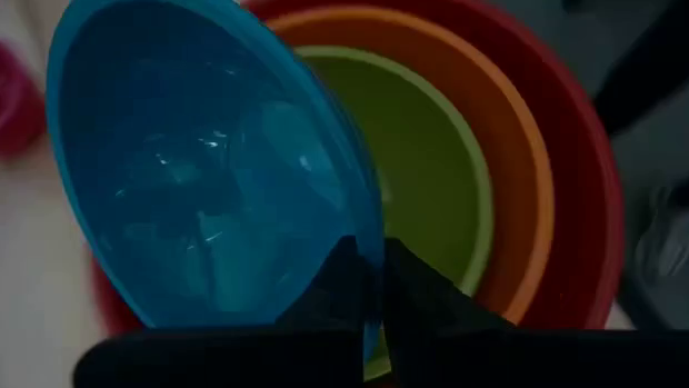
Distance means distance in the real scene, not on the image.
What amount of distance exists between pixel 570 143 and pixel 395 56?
11.2 cm

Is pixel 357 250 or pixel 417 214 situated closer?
pixel 357 250

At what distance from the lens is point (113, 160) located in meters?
0.15

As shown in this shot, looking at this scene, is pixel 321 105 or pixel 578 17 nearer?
pixel 321 105

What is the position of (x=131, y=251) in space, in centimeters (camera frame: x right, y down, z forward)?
(-9.1, 2.5, 15.5)

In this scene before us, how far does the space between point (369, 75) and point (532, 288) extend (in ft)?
0.49

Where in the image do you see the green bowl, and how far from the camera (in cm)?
[429, 181], 21.8 cm

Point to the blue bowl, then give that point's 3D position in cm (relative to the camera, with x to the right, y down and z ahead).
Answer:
[202,168], at (-6.1, -1.1, 15.6)

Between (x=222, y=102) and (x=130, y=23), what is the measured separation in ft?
0.13

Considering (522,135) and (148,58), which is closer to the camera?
(148,58)

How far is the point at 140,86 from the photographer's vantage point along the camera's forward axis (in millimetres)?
134

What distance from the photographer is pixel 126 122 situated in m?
0.14

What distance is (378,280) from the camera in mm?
92

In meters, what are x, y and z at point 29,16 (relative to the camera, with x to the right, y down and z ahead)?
(-0.338, -0.191, 0.388)

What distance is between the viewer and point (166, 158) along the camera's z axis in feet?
0.51

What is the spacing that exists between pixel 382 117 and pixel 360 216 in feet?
0.51

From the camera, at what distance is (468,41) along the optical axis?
8.50 inches

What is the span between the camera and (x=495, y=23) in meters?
0.20

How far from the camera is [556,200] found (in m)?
0.19
